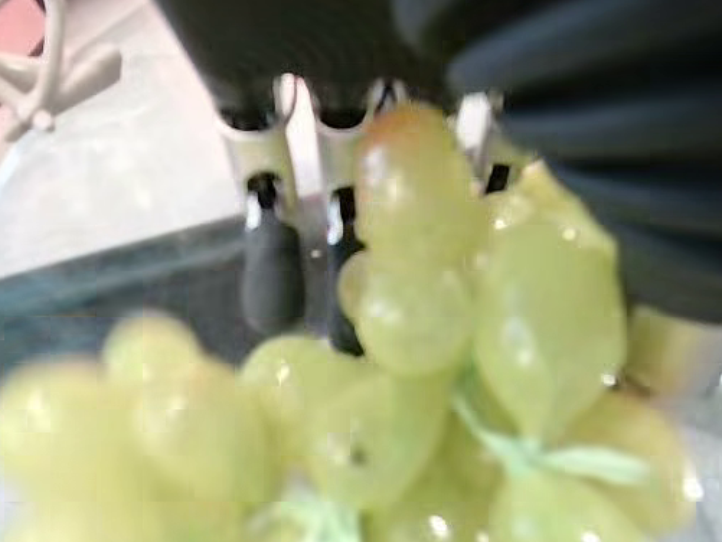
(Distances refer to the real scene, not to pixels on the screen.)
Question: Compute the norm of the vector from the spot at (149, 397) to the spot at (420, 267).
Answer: Around 5.2 cm.

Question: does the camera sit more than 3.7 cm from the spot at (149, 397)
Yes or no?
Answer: Yes.

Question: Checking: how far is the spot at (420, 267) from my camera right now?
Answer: Around 7.9 cm.

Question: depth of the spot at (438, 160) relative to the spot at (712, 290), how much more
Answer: Around 2.6 cm.

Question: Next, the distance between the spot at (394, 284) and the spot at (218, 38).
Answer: Around 4.7 cm.

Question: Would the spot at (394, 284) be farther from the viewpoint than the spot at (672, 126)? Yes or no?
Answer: Yes.

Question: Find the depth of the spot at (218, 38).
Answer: Around 7.6 cm.

